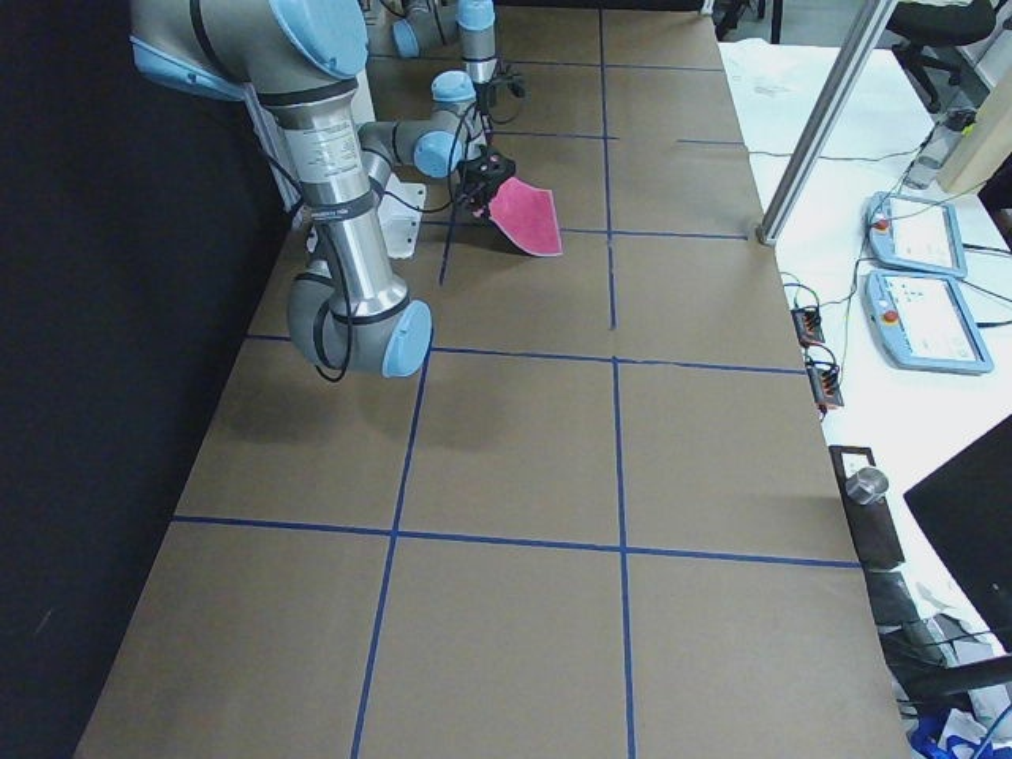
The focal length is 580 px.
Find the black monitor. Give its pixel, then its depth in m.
(965, 506), 0.881 m
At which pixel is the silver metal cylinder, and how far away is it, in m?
(867, 484), 1.083 m
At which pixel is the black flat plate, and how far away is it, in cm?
(873, 528), 106.4 cm
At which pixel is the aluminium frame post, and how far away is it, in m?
(867, 26), 1.019 m
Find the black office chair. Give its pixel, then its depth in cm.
(941, 26), 297.0 cm
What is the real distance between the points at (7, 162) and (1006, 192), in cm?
244.3
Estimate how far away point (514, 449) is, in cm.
111.5
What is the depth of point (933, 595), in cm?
105.0
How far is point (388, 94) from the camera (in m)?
1.815
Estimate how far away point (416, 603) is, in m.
0.956
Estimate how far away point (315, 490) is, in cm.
106.4
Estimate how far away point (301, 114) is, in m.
0.655
